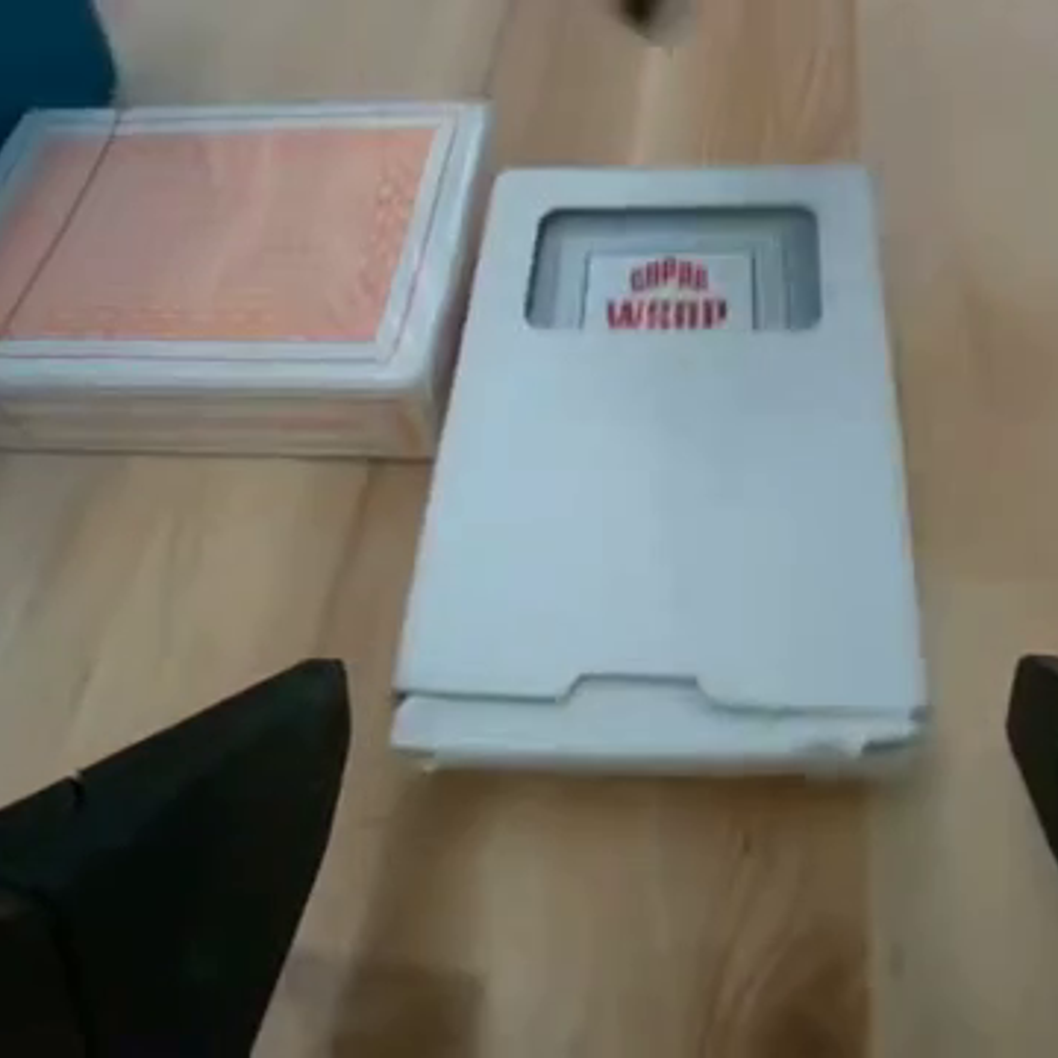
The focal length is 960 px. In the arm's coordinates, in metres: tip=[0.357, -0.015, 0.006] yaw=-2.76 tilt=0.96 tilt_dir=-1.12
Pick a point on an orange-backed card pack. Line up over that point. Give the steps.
Orange-backed card pack: at (192, 280)
Spot straight below the gripper: (696, 703)
Offset right in the picture ≈ -0.075 m
Offset up in the picture ≈ 0.072 m
Picture right, in the arm's axes = (cos(yaw), sin(yaw)) = (cos(-2.76), sin(-2.76)) = (-0.928, -0.372)
Picture up, in the arm's axes = (-sin(yaw), cos(yaw)) = (0.372, -0.928)
Move = offset right × picture right + offset up × picture up = -0.075 × (-0.928, -0.372) + 0.072 × (0.372, -0.928) = (0.096, -0.039) m
New position = tip + move = (0.357, -0.015) + (0.096, -0.039) = (0.453, -0.054) m
Length of the move = √(0.096² + (-0.039)²) = 0.104 m
Lined up before moving (within 0.02 m)? 0.104 ≥ 0.02, so no
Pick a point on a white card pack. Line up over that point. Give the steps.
White card pack: at (662, 468)
Spot straight below the gripper: (696, 703)
Offset right in the picture ≈ -0.003 m
Offset up in the picture ≈ 0.030 m
Picture right, in the arm's axes = (cos(yaw), sin(yaw)) = (cos(-2.76), sin(-2.76)) = (-0.928, -0.372)
Picture up, in the arm's axes = (-sin(yaw), cos(yaw)) = (0.372, -0.928)
Move = offset right × picture right + offset up × picture up = -0.003 × (-0.928, -0.372) + 0.030 × (0.372, -0.928) = (0.014, -0.027) m
New position = tip + move = (0.357, -0.015) + (0.014, -0.027) = (0.371, -0.042) m
Length of the move = √(0.014² + (-0.027)²) = 0.030 m
Lined up before moving (within 0.02 m)? 0.030 ≥ 0.02, so no
